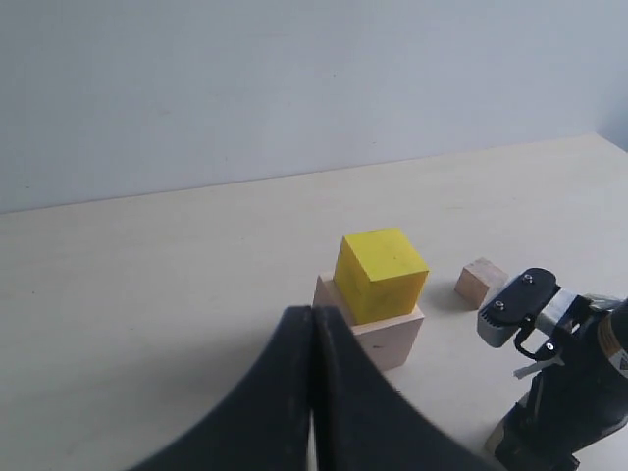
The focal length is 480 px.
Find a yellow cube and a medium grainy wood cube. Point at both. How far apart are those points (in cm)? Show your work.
Yellow cube: at (380, 274), depth ~ 41.7 cm
Medium grainy wood cube: at (481, 282), depth ~ 57.4 cm
Gap across the image ~ 14.4 cm
Depth gap = 57.4 - 41.7 = 15.7 cm
Total distance = sqrt(gap across the image**2 + depth gap**2) = sqrt(14.4**2 + 15.7**2) = 21.3 cm
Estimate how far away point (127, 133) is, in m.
0.611
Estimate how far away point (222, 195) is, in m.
0.701
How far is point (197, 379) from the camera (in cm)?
47.1
